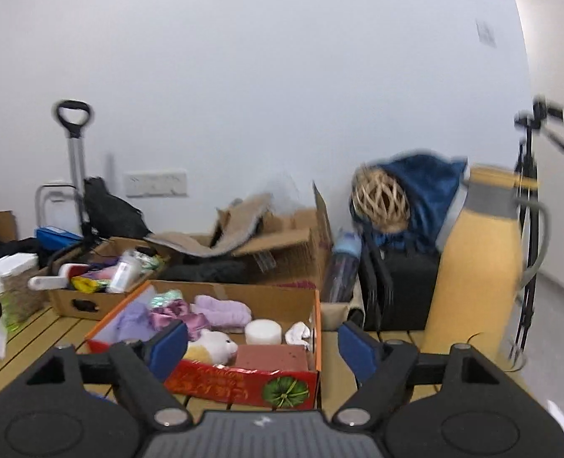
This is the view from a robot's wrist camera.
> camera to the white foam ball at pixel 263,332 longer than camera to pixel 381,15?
Nope.
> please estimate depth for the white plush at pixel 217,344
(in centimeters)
Around 41.6 centimeters.
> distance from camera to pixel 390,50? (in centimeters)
Looks like 92.6 centimeters.
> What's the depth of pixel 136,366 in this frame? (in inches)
Close to 2.9 inches.
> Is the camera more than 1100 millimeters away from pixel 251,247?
Nope.
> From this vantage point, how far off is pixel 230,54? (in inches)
It's roughly 37.7 inches from the lens.
